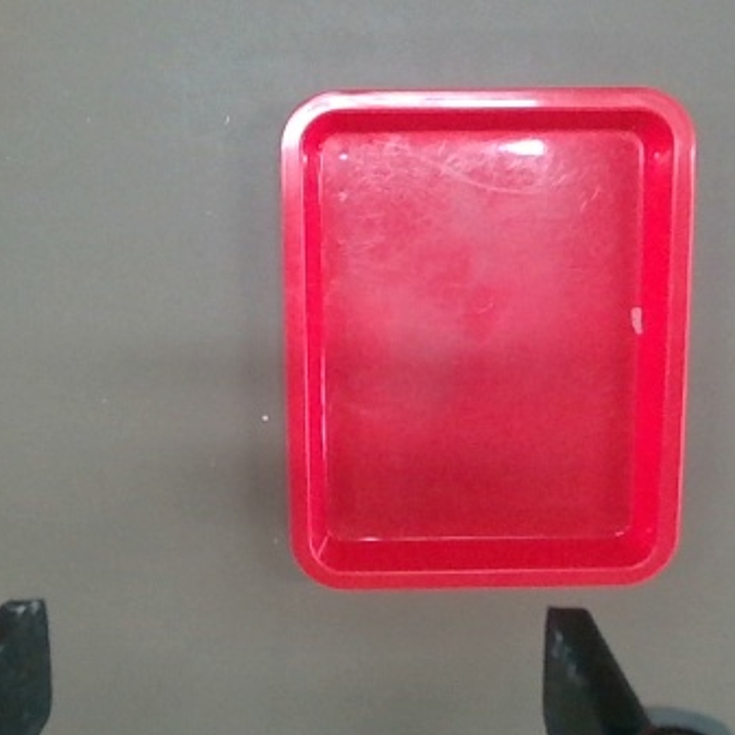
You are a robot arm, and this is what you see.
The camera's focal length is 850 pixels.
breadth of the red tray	10 inches
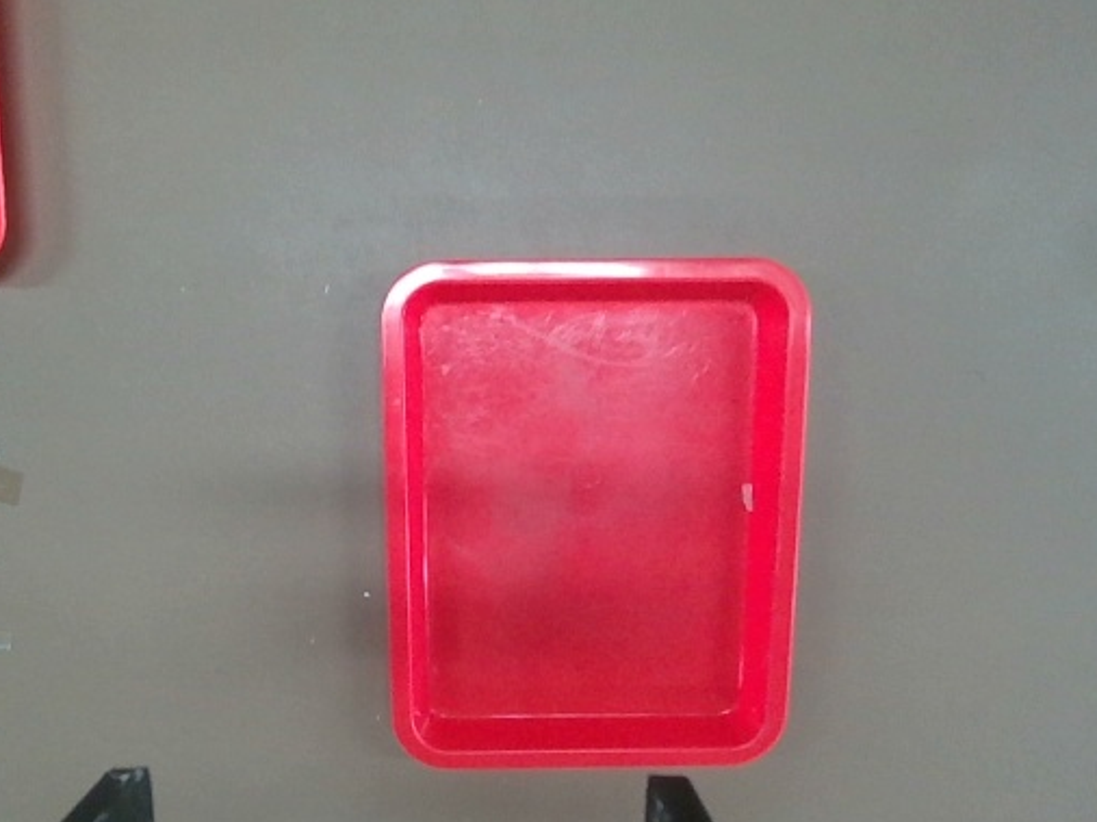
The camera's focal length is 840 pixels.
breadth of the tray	10 inches
